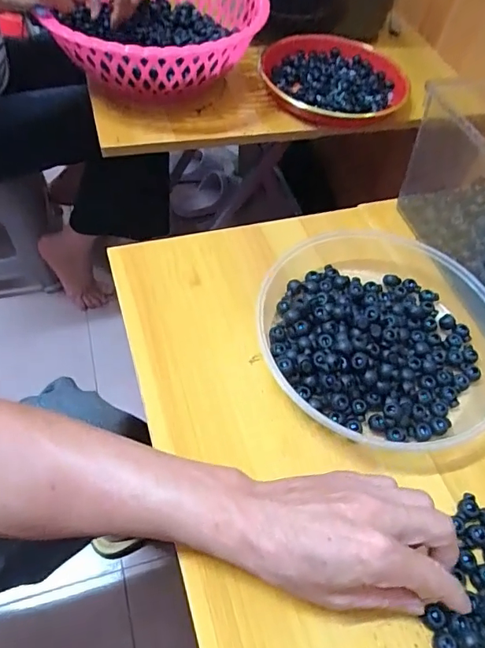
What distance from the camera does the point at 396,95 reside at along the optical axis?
728 mm

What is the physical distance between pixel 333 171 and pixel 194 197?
359 mm

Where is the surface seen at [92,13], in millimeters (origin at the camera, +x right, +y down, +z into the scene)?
(-202, -417, 645)

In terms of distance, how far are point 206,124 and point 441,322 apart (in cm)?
40.5

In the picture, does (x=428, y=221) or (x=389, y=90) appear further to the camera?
(x=389, y=90)

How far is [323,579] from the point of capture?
279 mm

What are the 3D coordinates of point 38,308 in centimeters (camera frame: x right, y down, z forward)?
(-45.0, -3.4, 105.9)

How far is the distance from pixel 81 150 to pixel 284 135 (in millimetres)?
330

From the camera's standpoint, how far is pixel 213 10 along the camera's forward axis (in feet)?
2.377

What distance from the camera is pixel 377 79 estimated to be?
29.68 inches

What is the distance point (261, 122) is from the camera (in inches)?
26.42

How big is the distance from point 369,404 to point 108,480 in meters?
0.226

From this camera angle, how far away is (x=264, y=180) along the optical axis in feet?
3.621

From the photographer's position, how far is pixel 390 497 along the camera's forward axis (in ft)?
1.008

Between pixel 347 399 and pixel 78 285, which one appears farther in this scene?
pixel 78 285

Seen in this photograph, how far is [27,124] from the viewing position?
2.459 feet

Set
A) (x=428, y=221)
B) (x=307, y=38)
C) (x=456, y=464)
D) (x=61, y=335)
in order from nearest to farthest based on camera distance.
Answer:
(x=456, y=464), (x=428, y=221), (x=307, y=38), (x=61, y=335)

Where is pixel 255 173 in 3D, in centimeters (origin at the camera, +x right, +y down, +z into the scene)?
(2.9, -33.7, 107.1)

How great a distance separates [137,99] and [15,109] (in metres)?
0.228

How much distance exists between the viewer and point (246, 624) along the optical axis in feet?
1.053

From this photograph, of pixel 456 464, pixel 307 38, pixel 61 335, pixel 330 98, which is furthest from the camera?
pixel 61 335

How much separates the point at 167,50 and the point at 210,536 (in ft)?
1.662

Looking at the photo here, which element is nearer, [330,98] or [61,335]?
[330,98]
